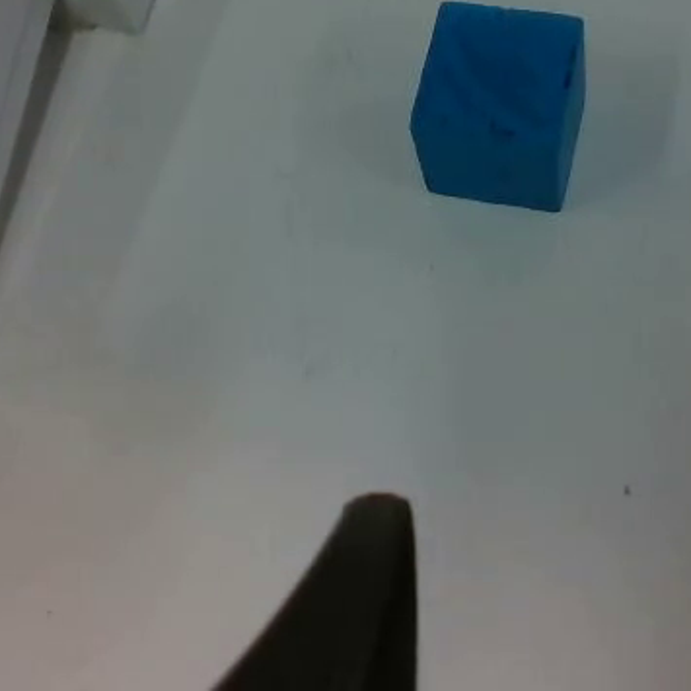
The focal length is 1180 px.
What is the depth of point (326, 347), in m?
0.41
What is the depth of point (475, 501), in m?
0.38
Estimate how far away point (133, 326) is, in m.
0.42
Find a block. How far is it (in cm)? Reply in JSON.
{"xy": [501, 106], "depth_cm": 37.7}
